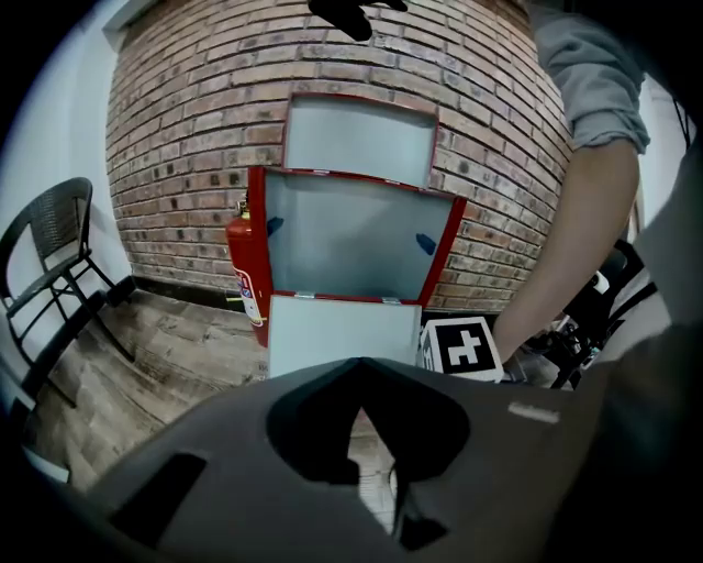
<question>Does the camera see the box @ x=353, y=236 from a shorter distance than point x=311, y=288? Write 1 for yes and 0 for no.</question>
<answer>1</answer>
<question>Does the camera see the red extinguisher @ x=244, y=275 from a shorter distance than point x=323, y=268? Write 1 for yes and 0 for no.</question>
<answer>1</answer>
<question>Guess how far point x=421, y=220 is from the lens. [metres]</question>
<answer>Looks like 0.378 metres.</answer>
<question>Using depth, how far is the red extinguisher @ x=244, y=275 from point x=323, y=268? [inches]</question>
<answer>Somewhere around 8.4 inches.</answer>
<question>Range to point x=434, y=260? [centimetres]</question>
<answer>About 29.9 centimetres.</answer>
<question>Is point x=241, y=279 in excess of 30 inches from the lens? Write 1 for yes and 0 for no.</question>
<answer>0</answer>
